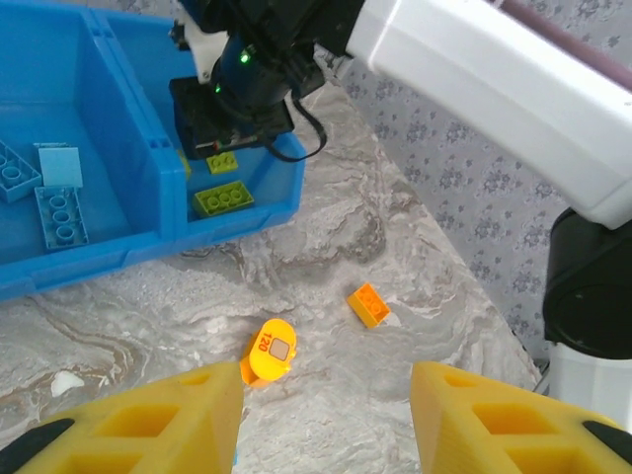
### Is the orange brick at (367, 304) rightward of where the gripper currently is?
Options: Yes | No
Yes

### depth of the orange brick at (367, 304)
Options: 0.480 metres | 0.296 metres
0.480 metres

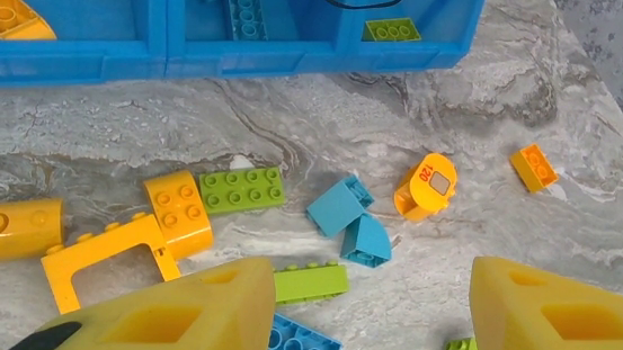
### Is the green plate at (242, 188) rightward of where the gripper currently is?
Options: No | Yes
No

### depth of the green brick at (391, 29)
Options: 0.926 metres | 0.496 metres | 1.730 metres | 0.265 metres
0.496 metres

